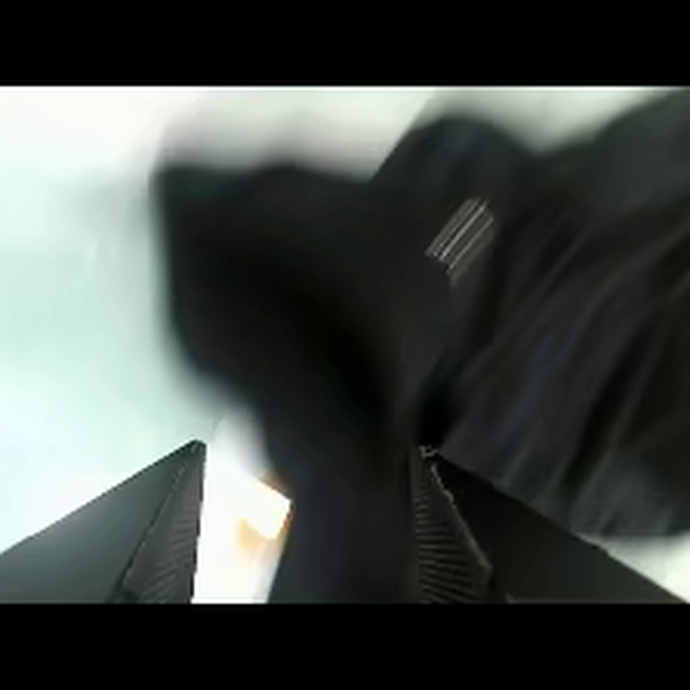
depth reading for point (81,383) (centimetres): 22.8
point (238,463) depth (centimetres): 28.3
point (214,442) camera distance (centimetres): 27.1
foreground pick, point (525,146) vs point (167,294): point (167,294)
